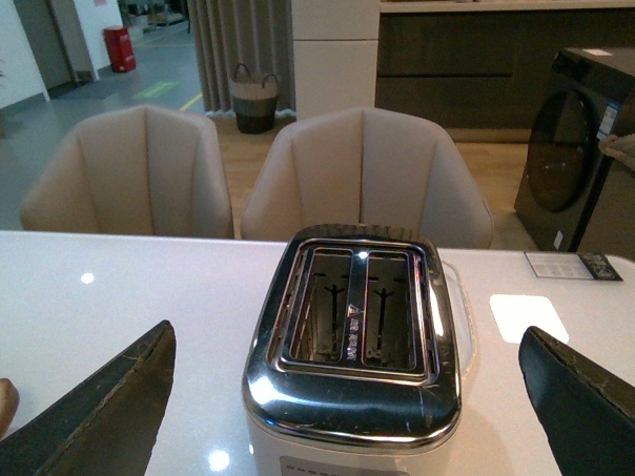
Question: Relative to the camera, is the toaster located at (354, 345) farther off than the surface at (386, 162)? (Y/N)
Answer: N

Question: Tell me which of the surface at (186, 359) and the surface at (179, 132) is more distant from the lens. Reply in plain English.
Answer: The surface at (179, 132) is the more distant one.

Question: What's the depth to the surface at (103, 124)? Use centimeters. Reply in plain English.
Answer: Estimated at 94.9 cm.

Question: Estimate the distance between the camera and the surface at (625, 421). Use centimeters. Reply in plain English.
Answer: It's 7.0 cm away.

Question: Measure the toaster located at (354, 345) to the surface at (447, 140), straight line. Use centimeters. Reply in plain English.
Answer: Best guess: 68.0 cm.

